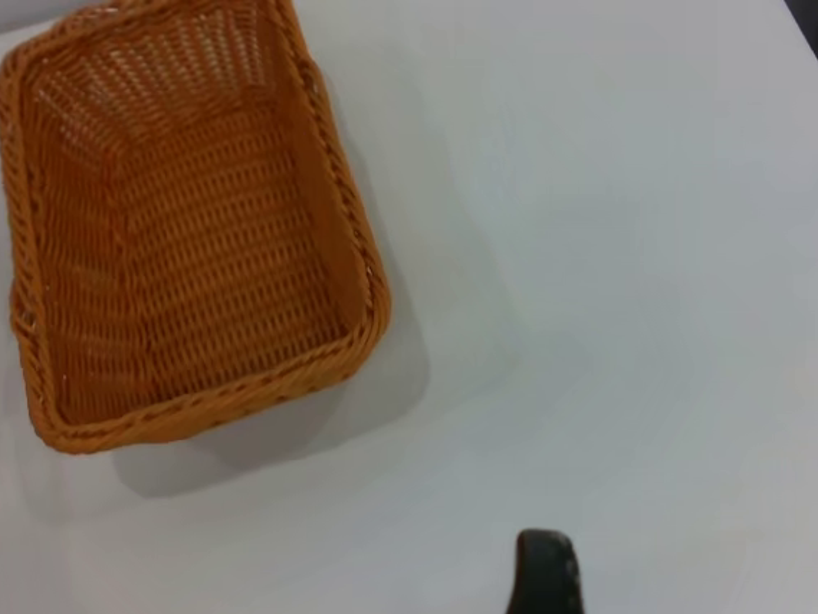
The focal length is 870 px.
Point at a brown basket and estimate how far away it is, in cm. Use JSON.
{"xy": [186, 245], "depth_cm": 59.4}
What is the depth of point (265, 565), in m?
0.498
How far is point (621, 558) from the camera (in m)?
0.470
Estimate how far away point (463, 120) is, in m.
0.603
